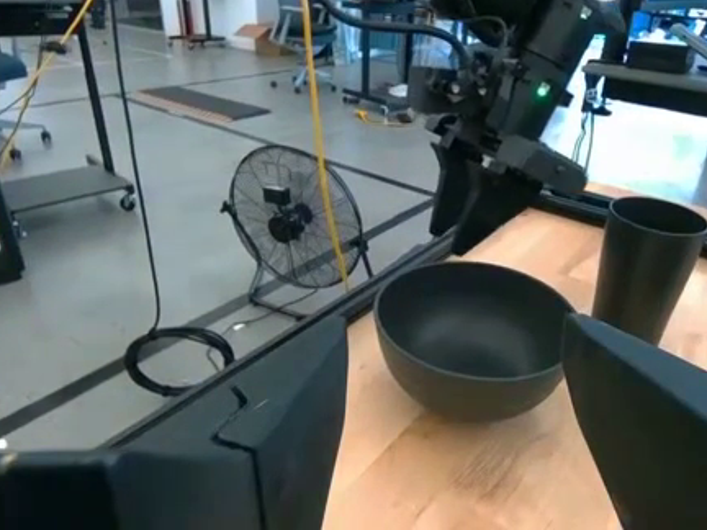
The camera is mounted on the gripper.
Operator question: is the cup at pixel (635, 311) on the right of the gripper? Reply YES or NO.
YES
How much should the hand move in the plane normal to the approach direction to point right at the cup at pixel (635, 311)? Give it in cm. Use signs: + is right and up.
18.3, -14.9
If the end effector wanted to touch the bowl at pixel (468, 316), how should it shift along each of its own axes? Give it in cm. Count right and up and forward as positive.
4.6, -15.9, 30.6
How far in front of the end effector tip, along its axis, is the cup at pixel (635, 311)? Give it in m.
0.296
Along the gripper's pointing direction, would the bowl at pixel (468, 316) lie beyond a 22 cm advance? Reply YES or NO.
YES
